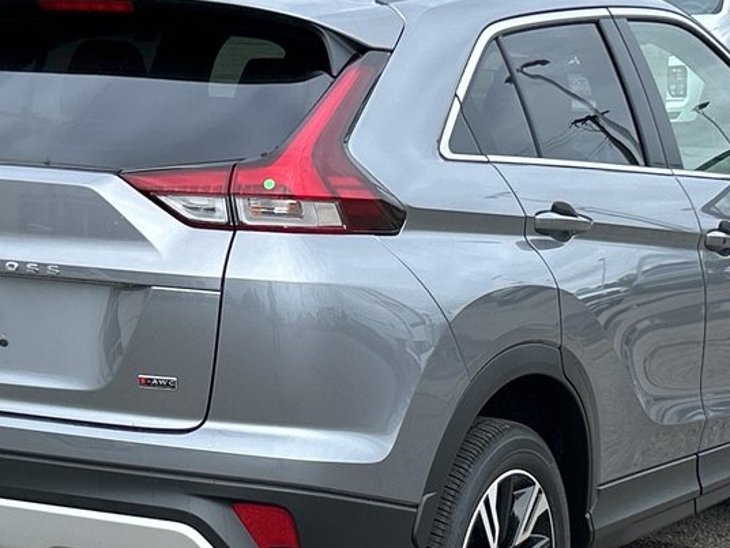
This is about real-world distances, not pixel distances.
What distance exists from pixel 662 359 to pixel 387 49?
4.05 ft

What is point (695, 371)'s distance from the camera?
5.12 metres

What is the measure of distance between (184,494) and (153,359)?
0.93ft

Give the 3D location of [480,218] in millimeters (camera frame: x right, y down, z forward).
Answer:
(255, -122, 4252)

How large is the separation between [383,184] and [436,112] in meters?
0.33

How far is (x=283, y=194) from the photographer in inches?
153

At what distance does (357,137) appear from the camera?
403 cm

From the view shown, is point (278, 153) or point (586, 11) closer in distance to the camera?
point (278, 153)

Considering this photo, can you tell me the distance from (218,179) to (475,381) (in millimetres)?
711

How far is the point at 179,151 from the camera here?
400 cm

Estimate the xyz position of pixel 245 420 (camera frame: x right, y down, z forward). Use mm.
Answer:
(-241, 296, 3847)

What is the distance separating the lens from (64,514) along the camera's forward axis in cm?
388

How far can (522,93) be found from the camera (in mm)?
4666

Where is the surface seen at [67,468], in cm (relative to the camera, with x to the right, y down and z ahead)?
(-61, 40, 389)

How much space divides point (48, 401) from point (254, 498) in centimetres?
50

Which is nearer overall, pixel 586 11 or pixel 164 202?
pixel 164 202

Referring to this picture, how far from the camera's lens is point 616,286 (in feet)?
15.4

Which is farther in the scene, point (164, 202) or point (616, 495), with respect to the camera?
point (616, 495)

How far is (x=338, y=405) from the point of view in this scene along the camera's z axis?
385 centimetres

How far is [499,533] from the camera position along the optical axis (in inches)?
172

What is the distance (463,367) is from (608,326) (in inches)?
28.2
